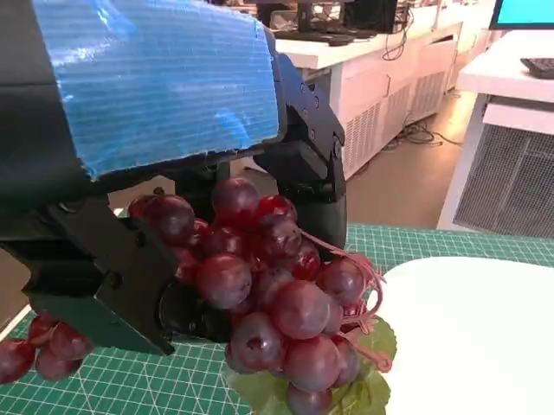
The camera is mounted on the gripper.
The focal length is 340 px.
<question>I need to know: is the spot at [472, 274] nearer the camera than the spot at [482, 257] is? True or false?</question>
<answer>True</answer>
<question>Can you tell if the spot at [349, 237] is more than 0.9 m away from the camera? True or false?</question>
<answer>False</answer>
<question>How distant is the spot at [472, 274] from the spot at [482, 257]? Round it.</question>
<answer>0.12 m</answer>
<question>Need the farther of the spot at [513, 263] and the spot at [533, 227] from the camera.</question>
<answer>The spot at [533, 227]</answer>
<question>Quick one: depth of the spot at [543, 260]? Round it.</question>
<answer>0.35 m</answer>
